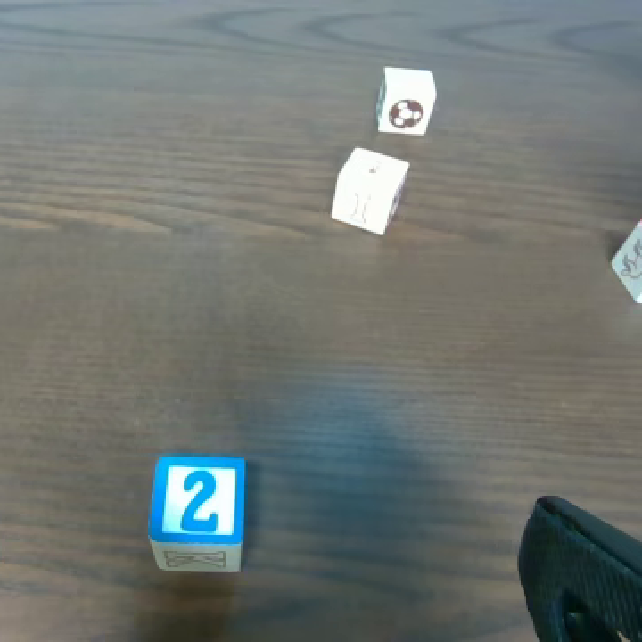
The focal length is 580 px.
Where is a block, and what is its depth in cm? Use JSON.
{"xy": [198, 480], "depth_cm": 19.0}
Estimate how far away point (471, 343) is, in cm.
26.9
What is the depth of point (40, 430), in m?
0.235
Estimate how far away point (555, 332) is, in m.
0.275
